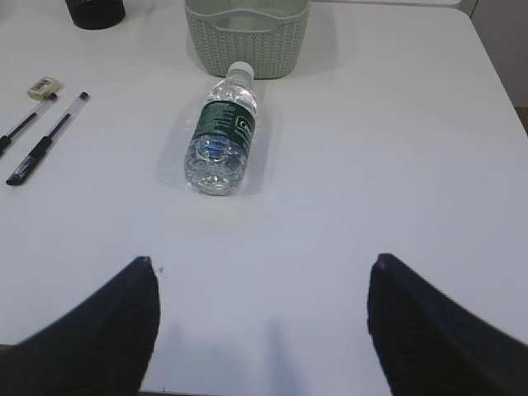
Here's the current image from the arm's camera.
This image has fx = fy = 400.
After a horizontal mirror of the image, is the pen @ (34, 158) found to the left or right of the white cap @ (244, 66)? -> right
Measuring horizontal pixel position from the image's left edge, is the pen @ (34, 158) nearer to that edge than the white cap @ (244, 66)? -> yes
